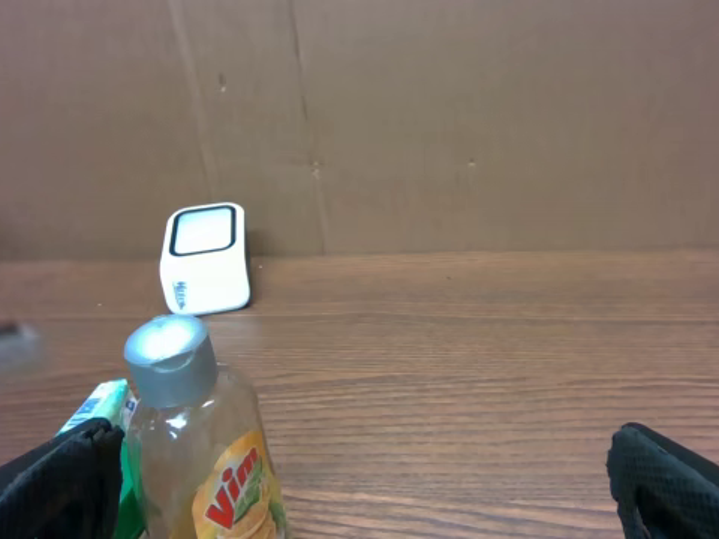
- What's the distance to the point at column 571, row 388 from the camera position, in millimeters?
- 372 millimeters
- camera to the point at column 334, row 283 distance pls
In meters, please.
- 0.578 meters
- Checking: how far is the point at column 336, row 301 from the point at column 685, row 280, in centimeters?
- 37.7 centimeters
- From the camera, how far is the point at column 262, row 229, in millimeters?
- 668 millimeters
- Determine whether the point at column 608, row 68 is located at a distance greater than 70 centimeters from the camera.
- No
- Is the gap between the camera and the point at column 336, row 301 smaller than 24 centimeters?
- No
